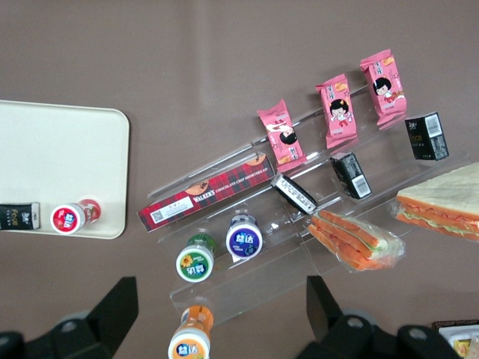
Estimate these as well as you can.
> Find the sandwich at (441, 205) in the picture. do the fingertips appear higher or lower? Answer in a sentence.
In the picture, the fingertips appear lower than the sandwich at (441, 205).
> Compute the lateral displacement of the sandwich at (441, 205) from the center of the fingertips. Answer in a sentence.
The TCP must translate sideways to align with the sandwich at (441, 205), by 269 millimeters to the right.
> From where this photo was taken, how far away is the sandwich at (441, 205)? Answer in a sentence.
In camera coordinates, the sandwich at (441, 205) has a depth of 374 millimeters.
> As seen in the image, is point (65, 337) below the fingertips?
Yes.
